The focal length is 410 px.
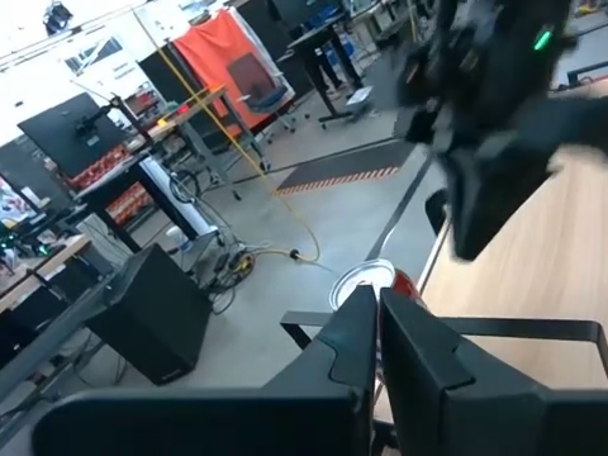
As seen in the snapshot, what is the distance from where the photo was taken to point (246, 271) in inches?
117.74

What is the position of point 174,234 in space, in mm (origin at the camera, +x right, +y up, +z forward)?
(-1146, -63, 3764)

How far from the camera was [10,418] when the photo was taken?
2.423m

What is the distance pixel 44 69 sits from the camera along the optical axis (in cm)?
478.0

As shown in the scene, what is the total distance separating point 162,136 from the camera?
3.951 meters

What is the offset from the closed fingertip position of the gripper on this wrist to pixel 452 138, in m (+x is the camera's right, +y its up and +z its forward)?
(0.074, 0.076, 0.141)

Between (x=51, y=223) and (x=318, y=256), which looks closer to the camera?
(x=318, y=256)

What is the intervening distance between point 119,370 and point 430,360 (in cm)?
300.6

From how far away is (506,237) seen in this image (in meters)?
0.436

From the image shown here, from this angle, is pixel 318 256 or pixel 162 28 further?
pixel 162 28

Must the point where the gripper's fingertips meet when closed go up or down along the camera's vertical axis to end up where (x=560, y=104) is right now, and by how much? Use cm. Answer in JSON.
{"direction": "up", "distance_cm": 7.4}

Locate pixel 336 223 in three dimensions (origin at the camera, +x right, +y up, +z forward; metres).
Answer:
(0.228, 0.030, 2.811)

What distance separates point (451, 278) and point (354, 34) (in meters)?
4.961

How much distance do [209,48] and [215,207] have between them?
198.4 cm

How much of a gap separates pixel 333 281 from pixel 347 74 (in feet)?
10.622

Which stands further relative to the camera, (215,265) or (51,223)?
(215,265)

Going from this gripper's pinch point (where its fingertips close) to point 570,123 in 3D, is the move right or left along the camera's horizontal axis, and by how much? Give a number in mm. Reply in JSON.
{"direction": "right", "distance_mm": 91}

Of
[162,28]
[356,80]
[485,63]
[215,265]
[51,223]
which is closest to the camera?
[485,63]

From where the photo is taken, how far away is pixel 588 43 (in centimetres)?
272.1

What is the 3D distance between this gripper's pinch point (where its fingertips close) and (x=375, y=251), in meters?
2.210

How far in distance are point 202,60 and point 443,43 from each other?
17.550 ft

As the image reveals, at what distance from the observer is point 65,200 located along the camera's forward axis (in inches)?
122.74

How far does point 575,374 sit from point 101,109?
3.404m

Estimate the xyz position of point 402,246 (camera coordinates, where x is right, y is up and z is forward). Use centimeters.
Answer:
(53.5, -10.0, 218.7)

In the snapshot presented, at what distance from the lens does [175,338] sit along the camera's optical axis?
91.15 inches

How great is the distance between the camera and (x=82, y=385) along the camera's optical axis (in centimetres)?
275.5

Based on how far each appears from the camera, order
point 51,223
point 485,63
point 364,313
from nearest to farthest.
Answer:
point 364,313 < point 485,63 < point 51,223
